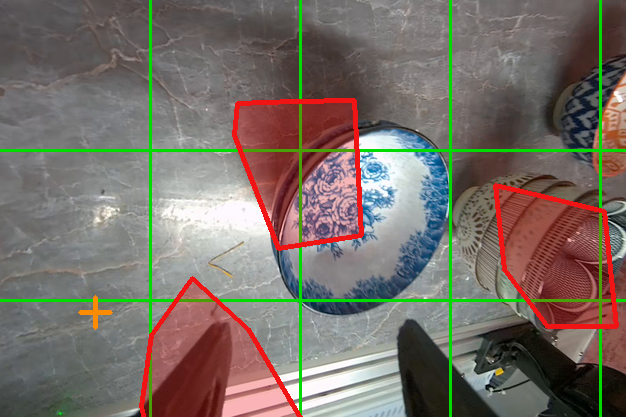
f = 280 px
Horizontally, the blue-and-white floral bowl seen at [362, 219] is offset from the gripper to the right.
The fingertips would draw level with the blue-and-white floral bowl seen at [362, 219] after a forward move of 12.0 cm.
